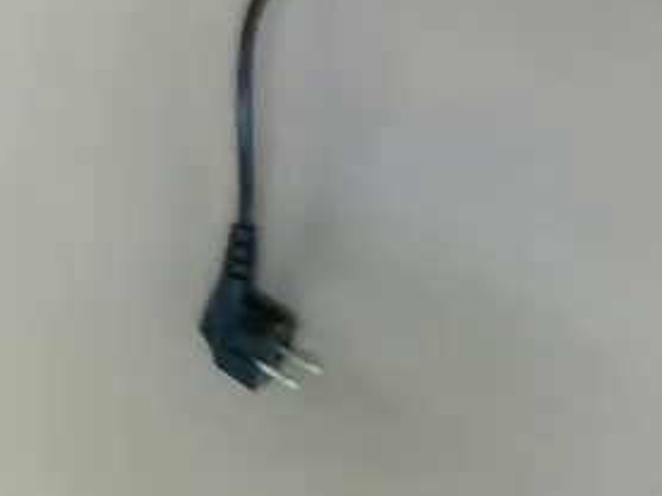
(1) What depth would a depth sensor at the camera report for the plug at (x=250, y=341) (millimeters)?
Solution: 360 mm
(2) distance from camera to pixel (x=411, y=118) (millimeters)?
Solution: 376 mm
(3) Report the depth value at pixel (x=468, y=20). [millimeters]
Solution: 371 mm
(4) depth from camera for pixel (x=356, y=267)
[millimeters]
Solution: 382 mm
(5) Depth of pixel (x=320, y=152) from the viewer (millimeters)?
Solution: 382 mm
